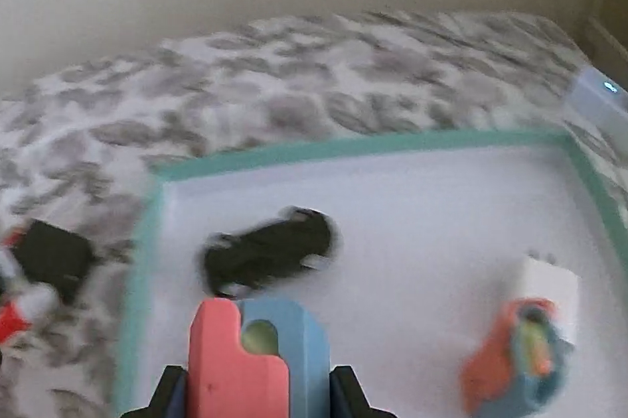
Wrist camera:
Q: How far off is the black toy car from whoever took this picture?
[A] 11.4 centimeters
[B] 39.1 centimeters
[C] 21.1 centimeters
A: [C]
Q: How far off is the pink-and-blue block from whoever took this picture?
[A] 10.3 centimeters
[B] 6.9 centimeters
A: [A]
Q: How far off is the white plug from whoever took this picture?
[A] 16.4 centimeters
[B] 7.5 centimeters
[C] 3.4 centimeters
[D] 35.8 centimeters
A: [A]
